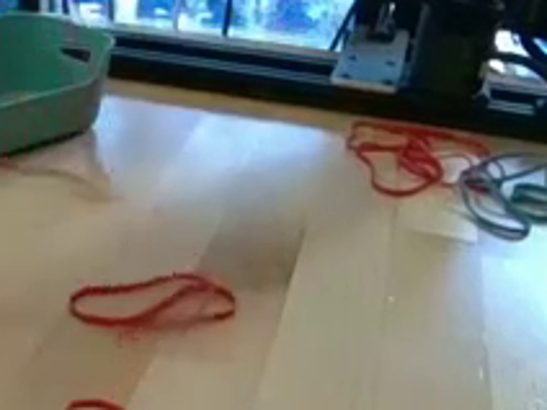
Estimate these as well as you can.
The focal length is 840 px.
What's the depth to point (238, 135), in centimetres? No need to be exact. 59 centimetres
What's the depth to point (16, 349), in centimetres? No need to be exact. 33 centimetres
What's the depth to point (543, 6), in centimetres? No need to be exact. 91 centimetres
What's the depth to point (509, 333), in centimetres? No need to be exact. 40 centimetres
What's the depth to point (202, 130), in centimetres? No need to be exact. 59 centimetres
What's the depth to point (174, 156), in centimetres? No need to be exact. 55 centimetres
